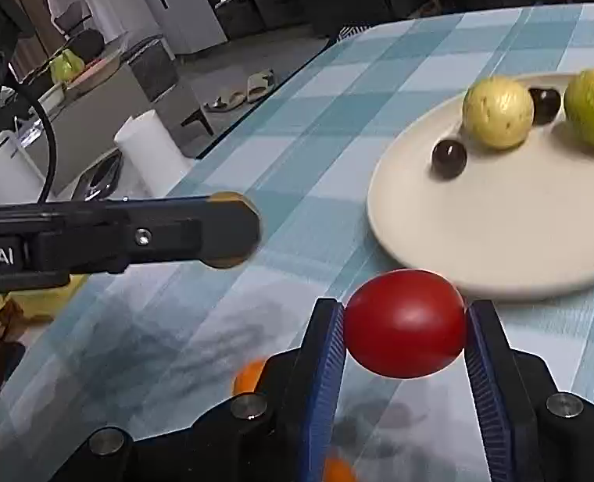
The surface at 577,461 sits 0.057 m from the camera.
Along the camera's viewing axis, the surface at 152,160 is 0.671 m out.
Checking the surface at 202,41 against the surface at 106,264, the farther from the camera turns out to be the surface at 202,41.
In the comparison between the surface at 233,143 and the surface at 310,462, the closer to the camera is the surface at 310,462.
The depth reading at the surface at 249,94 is 2.110 m.
